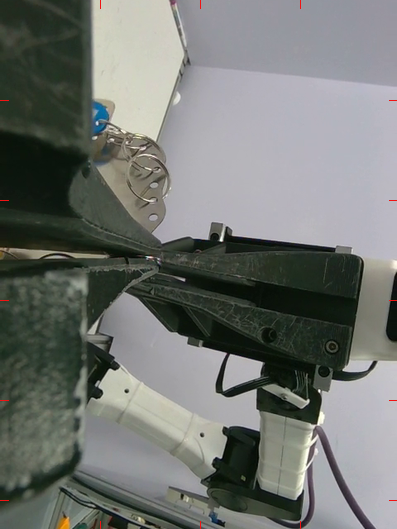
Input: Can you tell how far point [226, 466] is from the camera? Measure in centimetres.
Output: About 46.5cm.
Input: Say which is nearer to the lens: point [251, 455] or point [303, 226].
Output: Point [251, 455].
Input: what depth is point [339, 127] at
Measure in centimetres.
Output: About 84.3cm.
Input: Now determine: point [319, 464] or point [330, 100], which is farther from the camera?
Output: Point [330, 100].
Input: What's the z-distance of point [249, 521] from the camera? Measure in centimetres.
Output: About 70.7cm.
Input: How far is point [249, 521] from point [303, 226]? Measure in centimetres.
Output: About 62.5cm.
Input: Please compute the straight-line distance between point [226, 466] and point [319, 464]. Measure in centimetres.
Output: About 36.8cm.
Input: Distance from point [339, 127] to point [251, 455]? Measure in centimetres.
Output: About 73.1cm.
